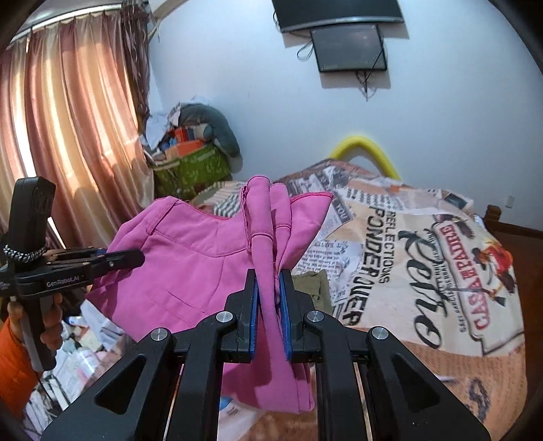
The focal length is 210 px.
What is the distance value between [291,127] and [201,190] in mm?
760

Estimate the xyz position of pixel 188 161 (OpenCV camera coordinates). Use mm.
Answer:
(-567, -407, 1323)

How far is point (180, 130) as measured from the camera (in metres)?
1.349

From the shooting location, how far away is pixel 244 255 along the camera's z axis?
0.544 ft

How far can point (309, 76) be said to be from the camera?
3.473 ft

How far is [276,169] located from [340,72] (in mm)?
854

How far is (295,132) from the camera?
4.350ft

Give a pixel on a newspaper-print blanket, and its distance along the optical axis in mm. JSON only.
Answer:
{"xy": [408, 257], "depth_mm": 360}

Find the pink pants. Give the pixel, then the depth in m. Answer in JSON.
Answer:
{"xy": [191, 257], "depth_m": 0.190}

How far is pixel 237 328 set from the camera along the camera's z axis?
77 millimetres

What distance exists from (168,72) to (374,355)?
2201 mm

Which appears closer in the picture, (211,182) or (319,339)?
(319,339)

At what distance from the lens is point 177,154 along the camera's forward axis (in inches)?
50.73

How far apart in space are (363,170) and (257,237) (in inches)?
21.51

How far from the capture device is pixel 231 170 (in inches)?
69.08

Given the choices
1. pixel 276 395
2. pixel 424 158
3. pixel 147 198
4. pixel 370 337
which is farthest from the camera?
pixel 147 198

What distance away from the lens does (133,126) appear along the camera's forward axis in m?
1.370

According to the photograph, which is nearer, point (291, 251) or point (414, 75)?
point (291, 251)

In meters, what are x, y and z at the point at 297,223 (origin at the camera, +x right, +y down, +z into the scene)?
(0.019, 0.002, 0.148)
